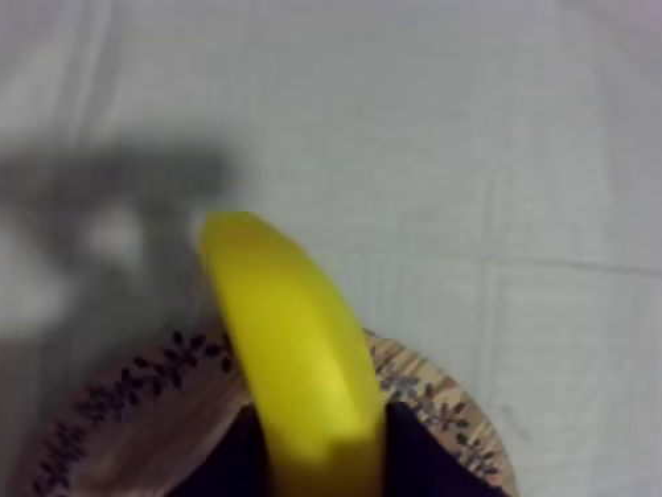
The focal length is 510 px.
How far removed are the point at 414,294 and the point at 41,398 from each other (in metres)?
0.240

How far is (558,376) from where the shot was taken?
33.1cm

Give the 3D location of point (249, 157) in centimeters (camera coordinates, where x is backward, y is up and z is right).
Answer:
(-31.0, 5.6, -5.0)

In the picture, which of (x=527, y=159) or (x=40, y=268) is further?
(x=527, y=159)

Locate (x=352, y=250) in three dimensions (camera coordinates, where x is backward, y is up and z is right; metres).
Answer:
(-0.315, -0.001, 0.013)

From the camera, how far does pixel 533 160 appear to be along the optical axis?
1.131ft

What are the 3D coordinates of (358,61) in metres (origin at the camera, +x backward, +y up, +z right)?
(-0.331, 0.127, 0.019)

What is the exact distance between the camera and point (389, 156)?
328 mm

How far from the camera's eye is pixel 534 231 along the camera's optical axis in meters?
0.338

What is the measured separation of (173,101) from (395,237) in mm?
165

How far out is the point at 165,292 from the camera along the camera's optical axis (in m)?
0.286

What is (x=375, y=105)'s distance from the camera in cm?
33.0

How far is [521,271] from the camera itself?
0.332 m

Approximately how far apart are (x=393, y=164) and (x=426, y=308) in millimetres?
95

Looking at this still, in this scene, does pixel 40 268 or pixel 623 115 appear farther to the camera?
pixel 623 115

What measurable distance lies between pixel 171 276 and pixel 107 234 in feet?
0.152

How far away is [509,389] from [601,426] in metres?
0.098

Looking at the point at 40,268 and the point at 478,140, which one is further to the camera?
the point at 478,140

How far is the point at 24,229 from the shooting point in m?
0.270

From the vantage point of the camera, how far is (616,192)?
0.358m

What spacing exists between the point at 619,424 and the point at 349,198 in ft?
0.903
